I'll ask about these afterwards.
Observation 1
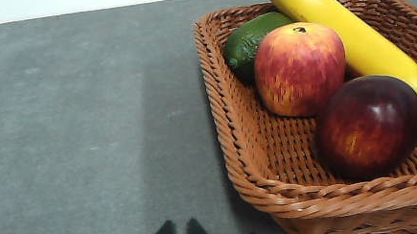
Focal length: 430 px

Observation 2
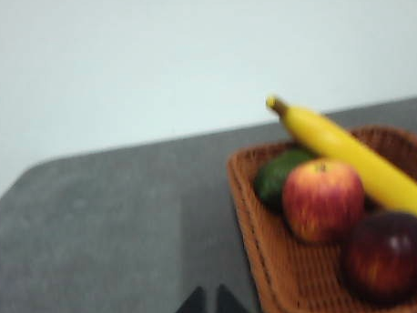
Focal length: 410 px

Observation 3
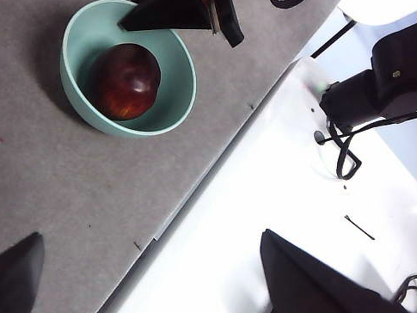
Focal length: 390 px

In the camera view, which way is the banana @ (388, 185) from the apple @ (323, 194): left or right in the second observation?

right

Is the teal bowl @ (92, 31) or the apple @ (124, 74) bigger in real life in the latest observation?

teal bowl

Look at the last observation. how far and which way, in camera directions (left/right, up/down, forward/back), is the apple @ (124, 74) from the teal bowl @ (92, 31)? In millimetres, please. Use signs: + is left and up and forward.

(-30, -43, -31)

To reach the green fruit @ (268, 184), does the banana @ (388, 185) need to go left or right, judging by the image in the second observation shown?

left

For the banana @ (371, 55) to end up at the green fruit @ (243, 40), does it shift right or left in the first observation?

left

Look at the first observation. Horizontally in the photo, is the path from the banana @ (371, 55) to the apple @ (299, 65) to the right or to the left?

left

